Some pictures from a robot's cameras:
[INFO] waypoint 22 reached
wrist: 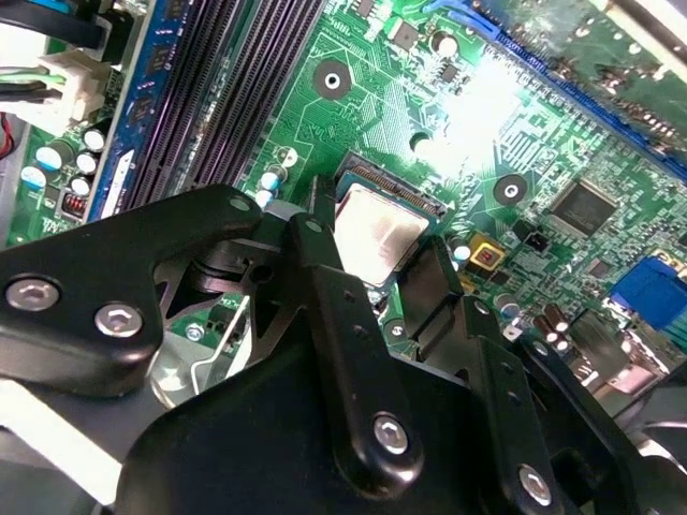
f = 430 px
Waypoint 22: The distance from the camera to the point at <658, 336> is 17 cm.
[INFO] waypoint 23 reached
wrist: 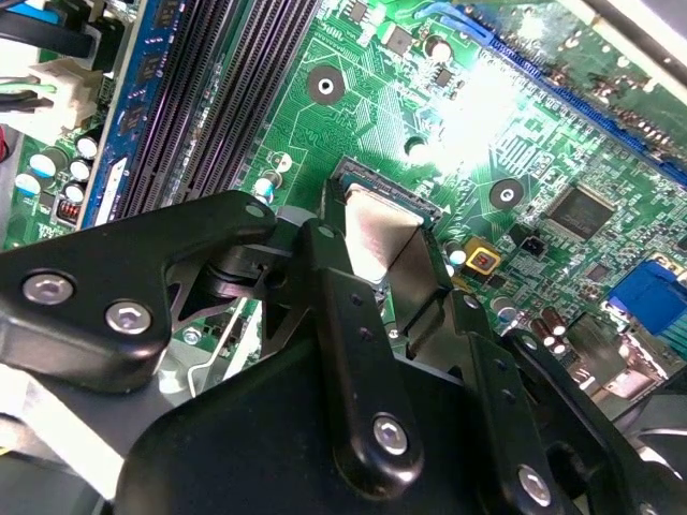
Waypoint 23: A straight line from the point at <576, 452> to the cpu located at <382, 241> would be 9 cm long.
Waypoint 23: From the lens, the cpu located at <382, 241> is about 16 cm away.
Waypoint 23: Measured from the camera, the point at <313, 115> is 14 cm away.
